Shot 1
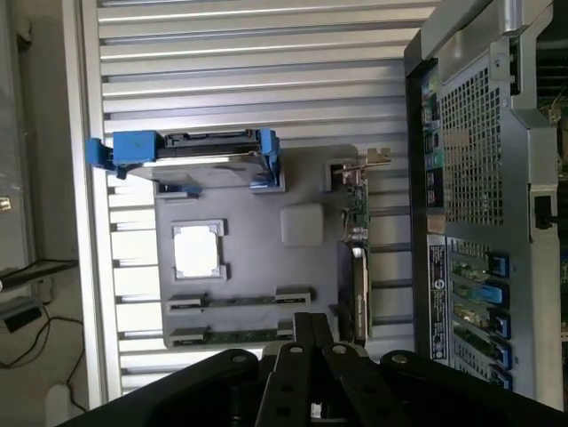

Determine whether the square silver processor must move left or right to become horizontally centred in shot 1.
right
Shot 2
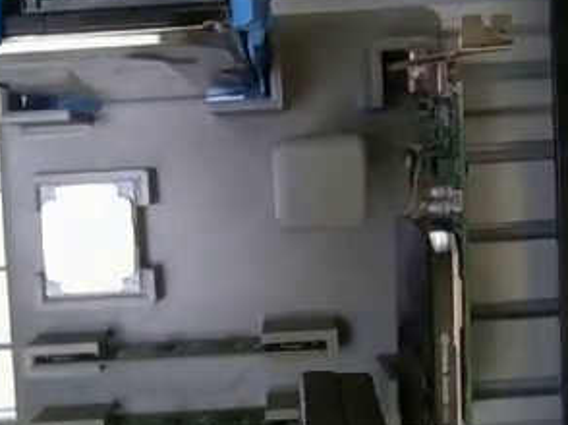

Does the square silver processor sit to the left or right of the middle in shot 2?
left
